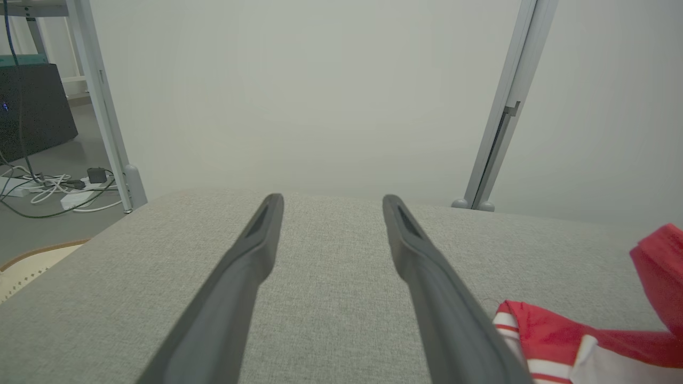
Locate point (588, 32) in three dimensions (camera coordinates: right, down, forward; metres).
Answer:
(0.520, -0.317, 0.523)

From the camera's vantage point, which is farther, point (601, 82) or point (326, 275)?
point (601, 82)

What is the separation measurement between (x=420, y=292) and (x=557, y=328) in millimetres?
204

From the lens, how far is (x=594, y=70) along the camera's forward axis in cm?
55.1

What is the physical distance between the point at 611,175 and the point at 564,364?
723 millimetres

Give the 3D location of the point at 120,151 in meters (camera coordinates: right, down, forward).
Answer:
(-0.696, -0.100, 0.807)

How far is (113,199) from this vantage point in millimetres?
1020

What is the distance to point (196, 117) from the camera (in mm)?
716

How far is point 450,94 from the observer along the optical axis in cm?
61.3

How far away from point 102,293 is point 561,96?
86.0 cm

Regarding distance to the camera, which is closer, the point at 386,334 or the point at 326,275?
the point at 386,334

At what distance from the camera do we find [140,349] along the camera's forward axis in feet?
0.620

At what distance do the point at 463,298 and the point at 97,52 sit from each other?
995 mm

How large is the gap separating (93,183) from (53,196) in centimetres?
14.3

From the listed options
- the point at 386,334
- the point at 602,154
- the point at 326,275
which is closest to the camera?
the point at 386,334

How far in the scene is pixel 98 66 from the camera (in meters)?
0.694

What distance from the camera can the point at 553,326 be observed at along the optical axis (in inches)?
7.61

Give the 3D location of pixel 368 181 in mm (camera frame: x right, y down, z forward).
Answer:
(77, -5, 732)

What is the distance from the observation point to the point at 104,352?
185mm

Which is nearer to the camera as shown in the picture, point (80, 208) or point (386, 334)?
point (386, 334)

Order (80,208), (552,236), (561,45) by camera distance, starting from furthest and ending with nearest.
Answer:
(80,208) > (561,45) > (552,236)

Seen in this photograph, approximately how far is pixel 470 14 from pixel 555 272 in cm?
52.4

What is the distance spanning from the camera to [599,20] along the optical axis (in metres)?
0.512
